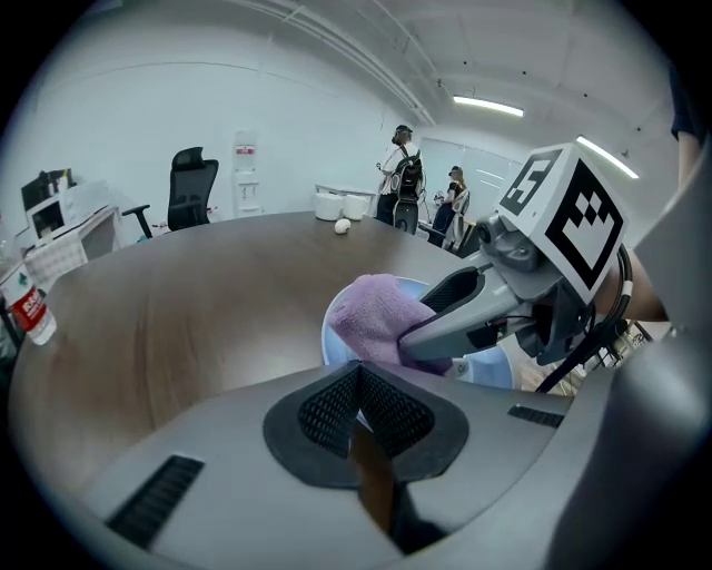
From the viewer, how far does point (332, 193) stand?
8.408 feet

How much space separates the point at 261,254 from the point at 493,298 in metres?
0.39

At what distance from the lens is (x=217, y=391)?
11.5cm

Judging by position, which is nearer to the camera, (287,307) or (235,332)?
(235,332)

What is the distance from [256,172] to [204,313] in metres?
2.61

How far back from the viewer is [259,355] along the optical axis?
0.16 meters

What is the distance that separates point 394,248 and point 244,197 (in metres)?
2.38

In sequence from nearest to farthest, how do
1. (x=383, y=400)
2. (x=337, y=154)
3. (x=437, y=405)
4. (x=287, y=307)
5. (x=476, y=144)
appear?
1. (x=437, y=405)
2. (x=383, y=400)
3. (x=287, y=307)
4. (x=337, y=154)
5. (x=476, y=144)

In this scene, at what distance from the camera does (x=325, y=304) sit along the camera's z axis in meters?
0.25

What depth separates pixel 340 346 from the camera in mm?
178

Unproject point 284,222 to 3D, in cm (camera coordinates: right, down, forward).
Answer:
(-25.1, -20.2, 52.3)

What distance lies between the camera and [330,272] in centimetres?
32.5

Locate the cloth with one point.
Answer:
[372,323]

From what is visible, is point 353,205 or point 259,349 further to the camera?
point 353,205

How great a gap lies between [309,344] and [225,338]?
0.337 feet

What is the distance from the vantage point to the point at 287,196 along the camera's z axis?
2.40m

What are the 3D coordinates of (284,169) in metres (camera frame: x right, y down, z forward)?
(-1.130, -1.704, 2.152)

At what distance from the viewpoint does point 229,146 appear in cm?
145.3
